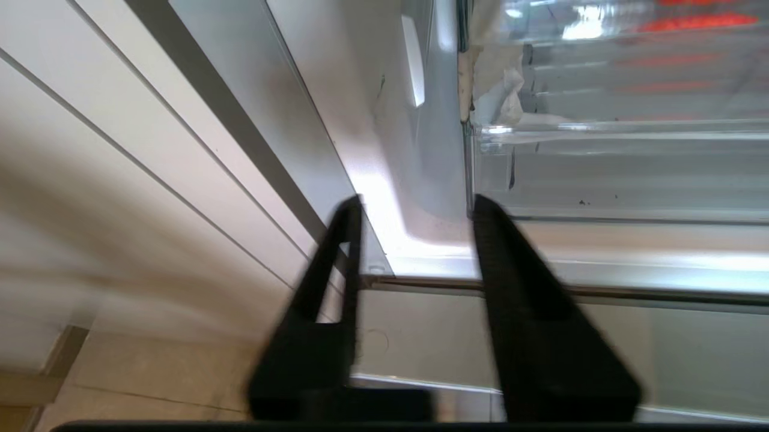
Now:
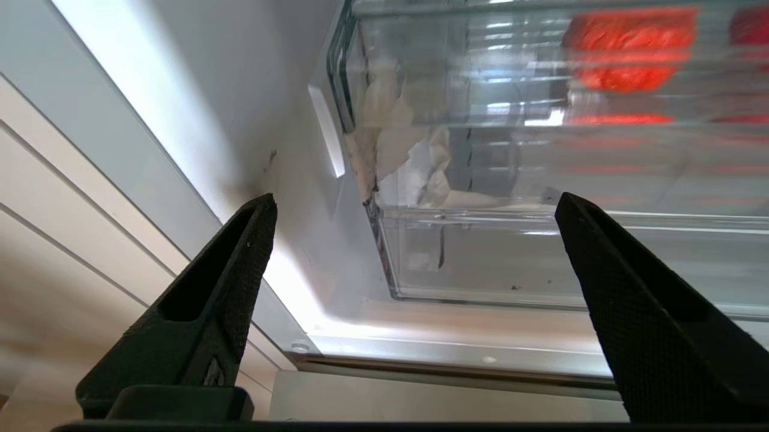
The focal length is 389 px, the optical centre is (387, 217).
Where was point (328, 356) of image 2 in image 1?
[400, 277]
